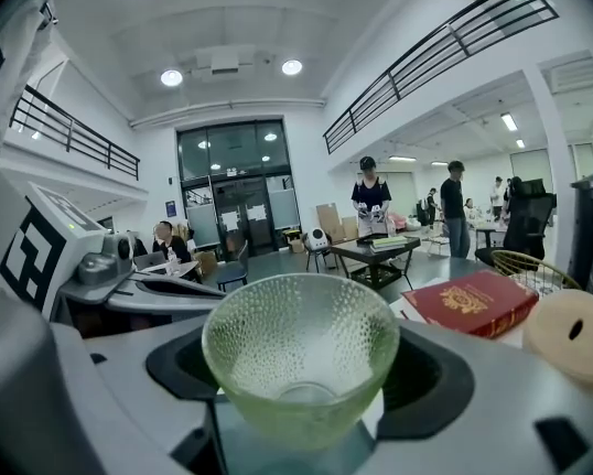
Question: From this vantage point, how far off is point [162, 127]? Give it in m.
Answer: That's 3.866 metres.

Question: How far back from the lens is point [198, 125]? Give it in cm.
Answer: Estimated at 433.2 centimetres.

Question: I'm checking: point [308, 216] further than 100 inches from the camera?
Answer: Yes.

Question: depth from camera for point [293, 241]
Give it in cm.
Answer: Depth: 480.7 centimetres.

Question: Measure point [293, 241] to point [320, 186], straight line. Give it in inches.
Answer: approx 82.2 inches

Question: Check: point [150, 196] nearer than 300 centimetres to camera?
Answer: No.

